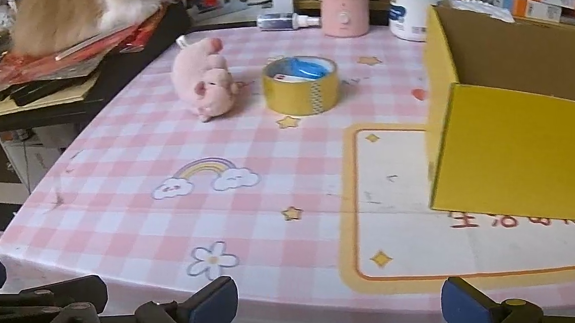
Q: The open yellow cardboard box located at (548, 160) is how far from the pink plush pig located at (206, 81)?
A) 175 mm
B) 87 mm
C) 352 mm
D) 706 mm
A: C) 352 mm
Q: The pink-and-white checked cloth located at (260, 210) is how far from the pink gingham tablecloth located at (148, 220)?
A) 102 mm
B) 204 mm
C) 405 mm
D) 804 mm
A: A) 102 mm
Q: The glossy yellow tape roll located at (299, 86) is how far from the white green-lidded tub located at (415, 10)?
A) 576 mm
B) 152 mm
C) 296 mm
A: C) 296 mm
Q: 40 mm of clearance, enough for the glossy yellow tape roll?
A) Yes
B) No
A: B) No
